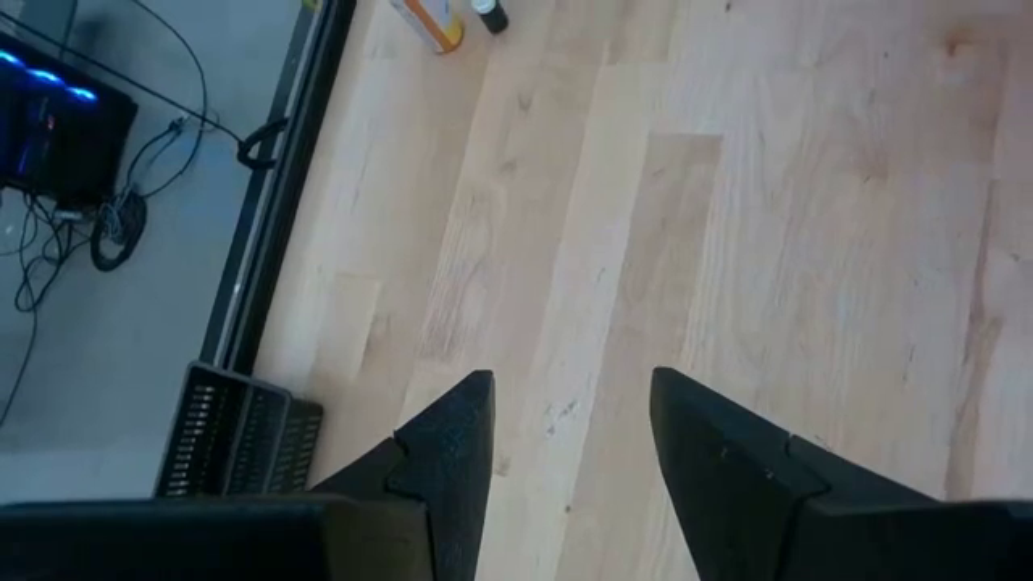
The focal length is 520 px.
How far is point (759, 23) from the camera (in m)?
0.339
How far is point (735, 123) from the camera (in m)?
0.334
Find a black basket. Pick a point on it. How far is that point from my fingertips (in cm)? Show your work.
Where the fingertips would meet: at (569, 387), depth ≈ 11.0 cm
Black basket: at (246, 430), depth ≈ 43.7 cm
Forward = object depth − fingertip depth = 43.7 − 11.0 = 32.7 cm
Right of the fingertips ≈ -24.1 cm
Down from the fingertips ≈ 9.4 cm
Straight-line distance = √(forward² + right² + down²) = √(32.7² + (-24.1)² + 9.4²) = 41.7 cm
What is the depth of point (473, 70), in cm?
42.0
